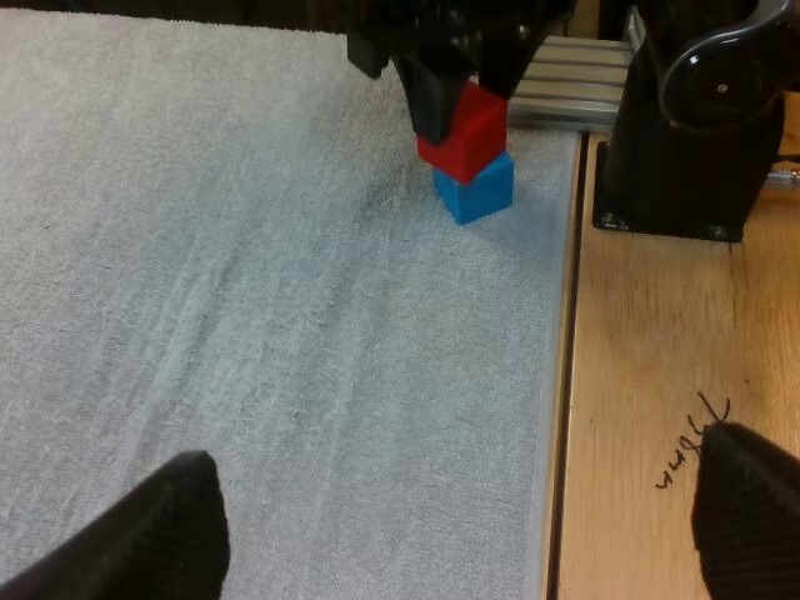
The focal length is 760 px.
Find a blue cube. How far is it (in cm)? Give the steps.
Pixel: (488, 194)
Opposite edges: (442, 197), (513, 182)
Span in the image = sqrt((513 - 442)^2 + (197 - 182)^2) = 73 px
True span ≈ 4.7 cm
Depth = focal length * true span / span in the image = 760 * 4.7 / 73 = 48.9 cm
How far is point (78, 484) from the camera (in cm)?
41.3
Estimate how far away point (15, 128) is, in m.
0.56
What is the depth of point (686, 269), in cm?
47.3
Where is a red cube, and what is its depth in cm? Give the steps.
Pixel: (473, 144)
Opposite edges: (438, 168), (502, 98)
Span in the image = sqrt((502 - 438)^2 + (168 - 98)^2) = 95 px
True span ≈ 5.7 cm
Depth = focal length * true span / span in the image = 760 * 5.7 / 95 = 45.6 cm
